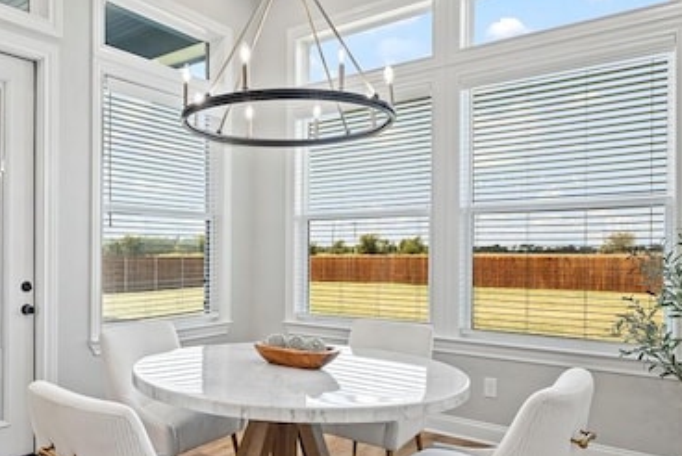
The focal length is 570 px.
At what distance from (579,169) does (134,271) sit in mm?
2838

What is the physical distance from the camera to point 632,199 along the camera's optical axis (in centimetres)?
334

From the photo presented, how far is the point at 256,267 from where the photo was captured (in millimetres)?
4654

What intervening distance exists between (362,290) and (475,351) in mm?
936

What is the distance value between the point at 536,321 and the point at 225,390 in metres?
2.37

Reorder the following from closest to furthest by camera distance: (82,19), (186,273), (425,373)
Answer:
1. (425,373)
2. (82,19)
3. (186,273)

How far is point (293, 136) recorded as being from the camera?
15.2 feet

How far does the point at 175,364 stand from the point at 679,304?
7.69 ft

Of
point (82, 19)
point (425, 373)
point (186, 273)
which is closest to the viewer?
point (425, 373)

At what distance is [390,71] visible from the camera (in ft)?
7.26

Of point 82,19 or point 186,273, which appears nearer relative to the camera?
point 82,19

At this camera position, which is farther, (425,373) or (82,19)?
(82,19)

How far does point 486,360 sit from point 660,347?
101 cm

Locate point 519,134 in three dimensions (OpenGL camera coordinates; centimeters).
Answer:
(106, 56, -370)

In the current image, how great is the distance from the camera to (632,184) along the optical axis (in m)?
3.37

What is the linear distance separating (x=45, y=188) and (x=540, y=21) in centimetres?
308

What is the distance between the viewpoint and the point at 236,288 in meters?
4.48

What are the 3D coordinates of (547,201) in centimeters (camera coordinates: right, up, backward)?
(119, 15, -359)

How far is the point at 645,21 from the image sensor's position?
131 inches

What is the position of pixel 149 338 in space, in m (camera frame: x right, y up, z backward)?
(-0.99, -0.57, -2.79)

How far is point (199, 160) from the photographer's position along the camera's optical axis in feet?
14.1

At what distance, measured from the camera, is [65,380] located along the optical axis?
10.3 ft
